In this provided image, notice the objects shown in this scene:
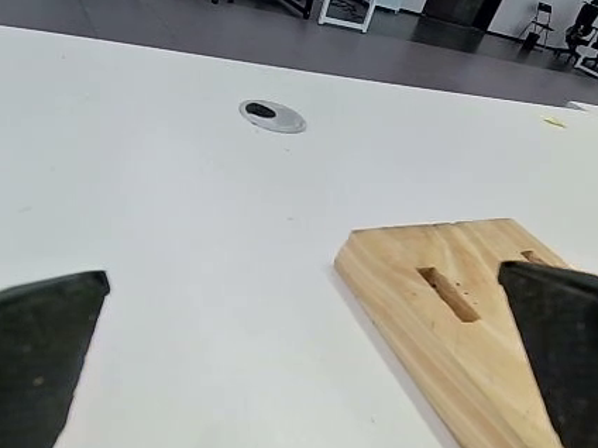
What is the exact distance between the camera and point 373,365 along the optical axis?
0.196 metres

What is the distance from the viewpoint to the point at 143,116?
325 mm

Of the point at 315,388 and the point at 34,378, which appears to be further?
the point at 315,388

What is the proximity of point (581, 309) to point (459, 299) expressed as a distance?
149 mm

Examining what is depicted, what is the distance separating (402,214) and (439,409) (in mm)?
173

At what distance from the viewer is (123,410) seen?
0.468ft

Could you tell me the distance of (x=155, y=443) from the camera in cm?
13.7

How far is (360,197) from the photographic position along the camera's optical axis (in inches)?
12.92

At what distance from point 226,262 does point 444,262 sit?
0.118 metres

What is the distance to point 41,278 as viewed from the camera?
17.9cm

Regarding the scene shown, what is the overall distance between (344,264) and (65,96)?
0.781 feet

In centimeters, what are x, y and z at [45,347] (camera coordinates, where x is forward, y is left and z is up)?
(7.1, 4.4, -2.1)

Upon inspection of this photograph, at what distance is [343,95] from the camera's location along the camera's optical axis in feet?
1.689

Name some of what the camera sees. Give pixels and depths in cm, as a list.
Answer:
- seat board [442, 326]: 19.4 cm

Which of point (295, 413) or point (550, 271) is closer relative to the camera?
point (550, 271)

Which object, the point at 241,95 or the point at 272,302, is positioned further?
the point at 241,95

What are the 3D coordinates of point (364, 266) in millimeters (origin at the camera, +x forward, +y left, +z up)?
(225, -35, -23)

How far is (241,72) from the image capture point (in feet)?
1.536
